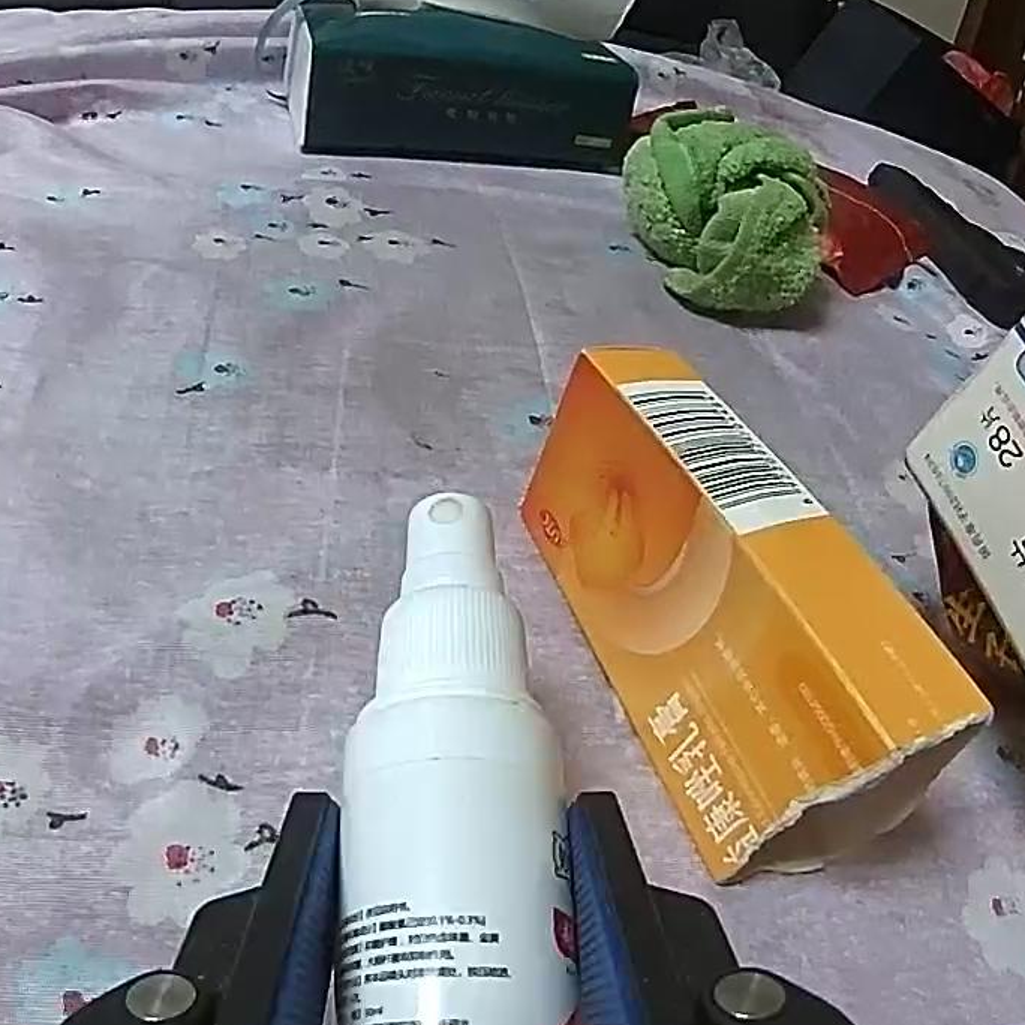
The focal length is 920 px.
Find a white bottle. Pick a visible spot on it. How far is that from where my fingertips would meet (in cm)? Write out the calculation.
Where the fingertips would meet: at (455, 823), depth: about 13.1 cm
White bottle: at (457, 941), depth: about 9.7 cm
Ahead = object depth - fingertip depth = 9.7 - 13.1 = -3.4 cm
Right of the fingertips: about 0.0 cm
Down from the fingertips: about 0.5 cm
Distance = sqrt(ahead^2 + right^2 + down^2) = sqrt((-3.4)^2 + 0.0^2 + 0.5^2) = 3.4 cm
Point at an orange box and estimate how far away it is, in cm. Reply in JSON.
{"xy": [790, 697], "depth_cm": 14.1}
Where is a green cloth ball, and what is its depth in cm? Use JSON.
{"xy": [724, 197], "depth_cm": 28.8}
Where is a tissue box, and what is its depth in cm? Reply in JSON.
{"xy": [373, 81], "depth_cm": 33.6}
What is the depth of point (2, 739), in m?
0.148
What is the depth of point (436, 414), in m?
0.236
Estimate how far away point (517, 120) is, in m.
0.359
